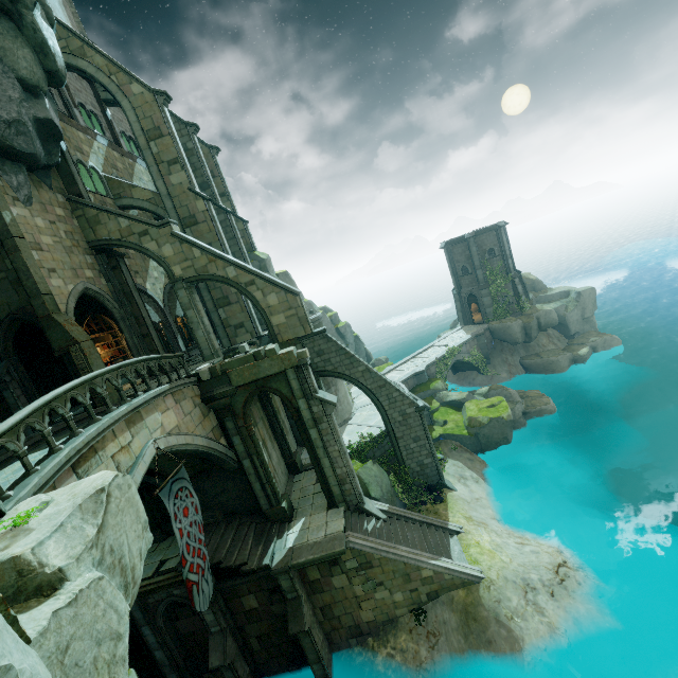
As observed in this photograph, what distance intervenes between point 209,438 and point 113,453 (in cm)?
486

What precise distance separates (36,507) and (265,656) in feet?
46.4

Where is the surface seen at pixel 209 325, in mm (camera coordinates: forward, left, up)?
(18734, 7172, 732)

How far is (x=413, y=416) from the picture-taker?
19234 millimetres

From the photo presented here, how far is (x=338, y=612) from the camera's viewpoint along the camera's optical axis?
14.3 m

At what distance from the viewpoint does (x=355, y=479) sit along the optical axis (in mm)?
15820

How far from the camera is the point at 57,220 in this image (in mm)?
16125

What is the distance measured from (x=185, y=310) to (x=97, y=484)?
13.6m

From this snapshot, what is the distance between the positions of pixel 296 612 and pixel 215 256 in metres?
16.3

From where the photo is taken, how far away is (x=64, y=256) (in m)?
15.8

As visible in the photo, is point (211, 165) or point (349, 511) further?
point (211, 165)

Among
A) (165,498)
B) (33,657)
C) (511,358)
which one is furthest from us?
(511,358)

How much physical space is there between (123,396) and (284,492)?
10.6 m

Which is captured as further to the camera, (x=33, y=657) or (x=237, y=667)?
(x=237, y=667)

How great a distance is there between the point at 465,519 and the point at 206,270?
61.6ft

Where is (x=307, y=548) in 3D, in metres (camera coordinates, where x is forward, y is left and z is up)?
(13.95, 1.29, -8.61)

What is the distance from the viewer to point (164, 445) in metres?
11.3

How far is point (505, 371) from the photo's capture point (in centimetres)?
3438

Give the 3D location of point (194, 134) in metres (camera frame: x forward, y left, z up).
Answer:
(24.69, 10.53, 14.93)

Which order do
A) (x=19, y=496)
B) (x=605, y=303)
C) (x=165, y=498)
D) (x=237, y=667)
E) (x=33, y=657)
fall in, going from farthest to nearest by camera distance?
(x=605, y=303)
(x=237, y=667)
(x=165, y=498)
(x=19, y=496)
(x=33, y=657)

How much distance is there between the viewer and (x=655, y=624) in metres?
12.2

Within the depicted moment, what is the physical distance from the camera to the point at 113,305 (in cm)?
1791
